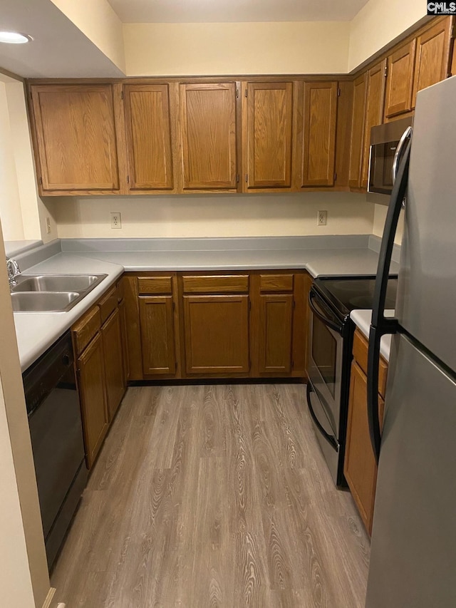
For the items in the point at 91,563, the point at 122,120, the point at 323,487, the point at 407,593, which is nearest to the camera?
the point at 407,593

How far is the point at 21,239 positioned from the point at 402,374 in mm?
2748

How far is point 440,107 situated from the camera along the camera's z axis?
0.91 meters

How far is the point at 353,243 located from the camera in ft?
11.3

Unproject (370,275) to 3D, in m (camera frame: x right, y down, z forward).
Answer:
(0.83, -0.17, 2.65)

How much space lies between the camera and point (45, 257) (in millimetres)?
3133

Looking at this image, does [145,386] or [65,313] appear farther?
[145,386]

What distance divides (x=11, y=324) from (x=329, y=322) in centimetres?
137

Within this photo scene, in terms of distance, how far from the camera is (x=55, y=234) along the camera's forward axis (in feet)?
11.1

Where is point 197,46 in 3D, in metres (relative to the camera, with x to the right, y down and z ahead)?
(-0.20, -1.66, 2.92)

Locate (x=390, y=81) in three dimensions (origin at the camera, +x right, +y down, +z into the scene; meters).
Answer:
(0.83, -1.14, 2.32)

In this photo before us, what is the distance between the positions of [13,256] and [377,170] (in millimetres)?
2100

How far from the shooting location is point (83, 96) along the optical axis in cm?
292

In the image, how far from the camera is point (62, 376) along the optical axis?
1.84 m

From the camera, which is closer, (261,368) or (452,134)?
(452,134)

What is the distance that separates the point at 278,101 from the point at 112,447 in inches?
93.4

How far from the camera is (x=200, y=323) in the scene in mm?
3105

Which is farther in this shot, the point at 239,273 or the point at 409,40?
the point at 239,273

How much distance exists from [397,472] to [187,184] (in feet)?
7.84

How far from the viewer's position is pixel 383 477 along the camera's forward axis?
4.19 feet

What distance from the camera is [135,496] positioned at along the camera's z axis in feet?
7.04

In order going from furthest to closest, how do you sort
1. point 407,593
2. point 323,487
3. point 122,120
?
point 122,120, point 323,487, point 407,593

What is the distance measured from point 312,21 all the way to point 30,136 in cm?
197
